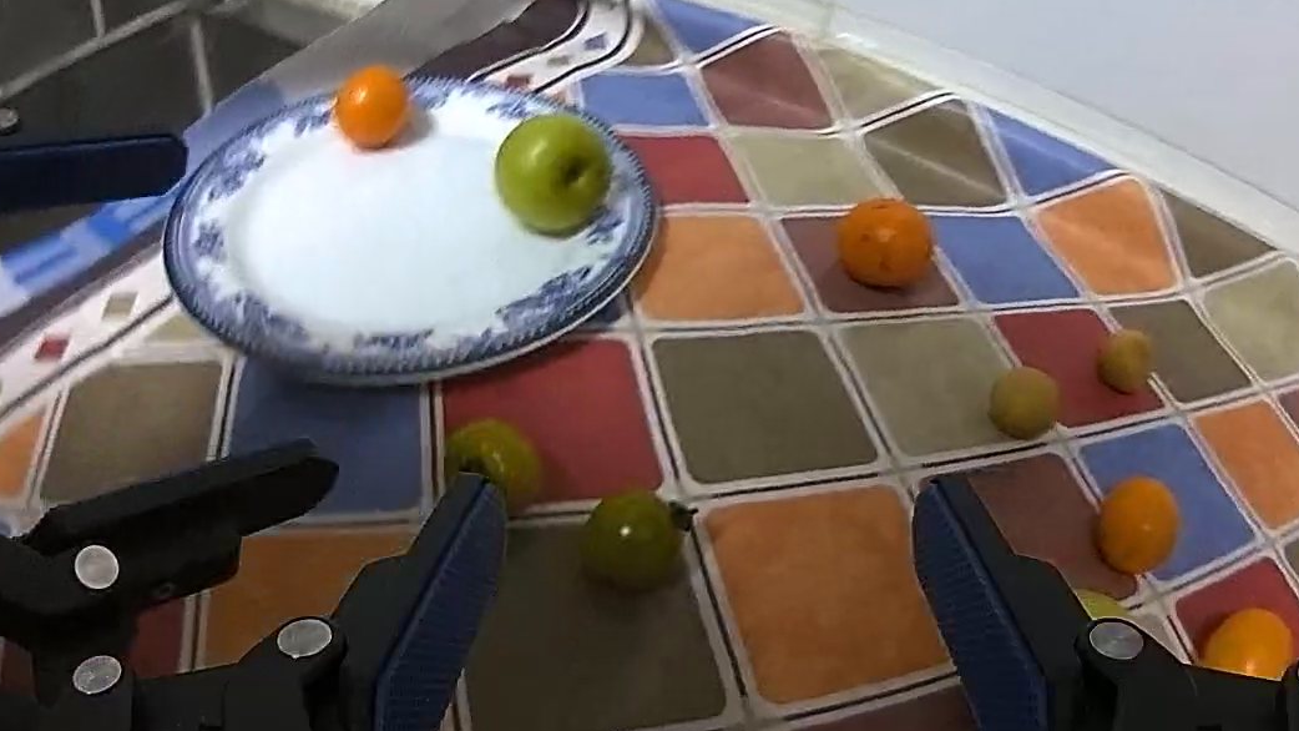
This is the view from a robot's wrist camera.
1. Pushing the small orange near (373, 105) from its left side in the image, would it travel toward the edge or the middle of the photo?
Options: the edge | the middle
the middle
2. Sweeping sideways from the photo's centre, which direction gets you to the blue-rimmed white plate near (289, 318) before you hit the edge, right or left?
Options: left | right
left
